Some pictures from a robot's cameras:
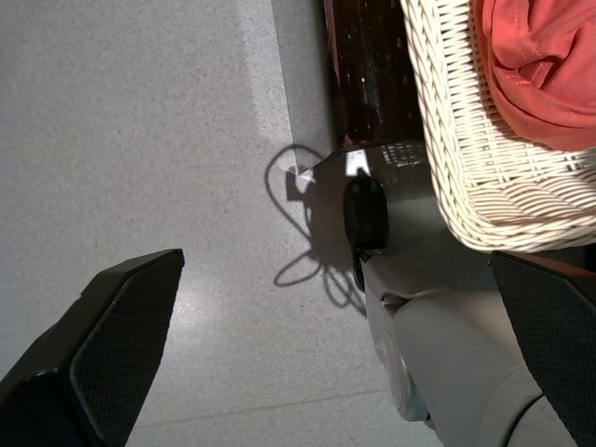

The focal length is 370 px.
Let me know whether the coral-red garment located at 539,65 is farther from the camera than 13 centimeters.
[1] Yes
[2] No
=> [1] Yes
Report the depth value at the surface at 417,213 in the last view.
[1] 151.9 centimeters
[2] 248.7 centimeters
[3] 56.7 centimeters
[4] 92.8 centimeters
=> [3] 56.7 centimeters
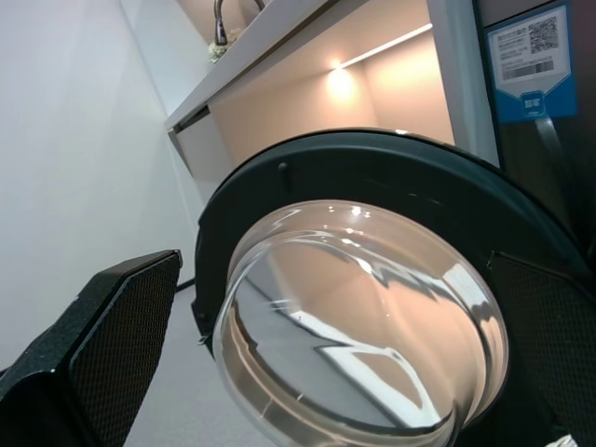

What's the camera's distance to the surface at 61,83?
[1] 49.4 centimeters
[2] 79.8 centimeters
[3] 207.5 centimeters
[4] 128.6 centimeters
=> [4] 128.6 centimeters
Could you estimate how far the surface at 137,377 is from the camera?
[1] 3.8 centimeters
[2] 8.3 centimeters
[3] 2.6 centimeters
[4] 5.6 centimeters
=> [2] 8.3 centimeters
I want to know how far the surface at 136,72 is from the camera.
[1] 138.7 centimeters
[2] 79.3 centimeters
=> [1] 138.7 centimeters
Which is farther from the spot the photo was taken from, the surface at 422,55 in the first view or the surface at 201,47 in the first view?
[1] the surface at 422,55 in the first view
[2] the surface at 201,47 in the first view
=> [2] the surface at 201,47 in the first view
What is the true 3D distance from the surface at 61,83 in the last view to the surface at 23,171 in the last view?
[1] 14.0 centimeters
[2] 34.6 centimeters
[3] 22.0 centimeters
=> [2] 34.6 centimeters
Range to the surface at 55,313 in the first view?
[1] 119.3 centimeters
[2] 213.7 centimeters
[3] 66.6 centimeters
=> [3] 66.6 centimeters
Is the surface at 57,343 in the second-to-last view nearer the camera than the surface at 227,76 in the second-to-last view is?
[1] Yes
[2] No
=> [1] Yes
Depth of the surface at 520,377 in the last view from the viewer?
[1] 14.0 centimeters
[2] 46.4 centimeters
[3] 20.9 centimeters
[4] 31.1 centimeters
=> [4] 31.1 centimeters
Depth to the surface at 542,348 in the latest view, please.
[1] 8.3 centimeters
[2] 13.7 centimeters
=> [1] 8.3 centimeters
